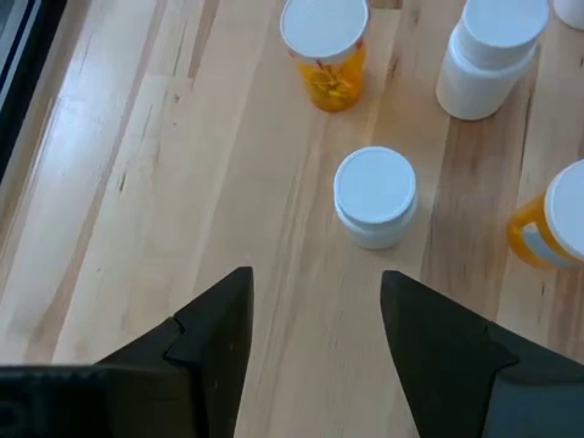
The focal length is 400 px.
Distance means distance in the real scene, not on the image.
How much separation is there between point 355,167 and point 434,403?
11.8cm

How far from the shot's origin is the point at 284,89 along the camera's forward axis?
0.273m

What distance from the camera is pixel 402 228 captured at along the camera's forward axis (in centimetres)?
19.5

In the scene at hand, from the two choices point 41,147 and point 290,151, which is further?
point 41,147

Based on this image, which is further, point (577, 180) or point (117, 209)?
point (117, 209)

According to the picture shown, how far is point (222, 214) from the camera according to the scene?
0.263 meters

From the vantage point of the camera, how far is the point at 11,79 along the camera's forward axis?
0.307m

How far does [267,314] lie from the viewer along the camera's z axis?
24.3 cm

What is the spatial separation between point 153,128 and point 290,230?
0.130 metres

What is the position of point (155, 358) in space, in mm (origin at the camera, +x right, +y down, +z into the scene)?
(-22, 22, 61)

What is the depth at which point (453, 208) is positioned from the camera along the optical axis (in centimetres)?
23.2

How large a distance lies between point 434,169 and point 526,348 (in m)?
0.190

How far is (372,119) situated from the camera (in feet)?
0.835

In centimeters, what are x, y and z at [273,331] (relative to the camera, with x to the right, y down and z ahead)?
(-1.2, 6.9, 24.0)

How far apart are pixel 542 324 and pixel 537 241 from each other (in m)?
0.055

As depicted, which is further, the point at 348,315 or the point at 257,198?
the point at 257,198

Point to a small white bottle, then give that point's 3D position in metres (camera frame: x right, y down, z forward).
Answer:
(375,196), at (0.036, -0.010, 0.173)

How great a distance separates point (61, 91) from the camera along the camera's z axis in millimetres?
315
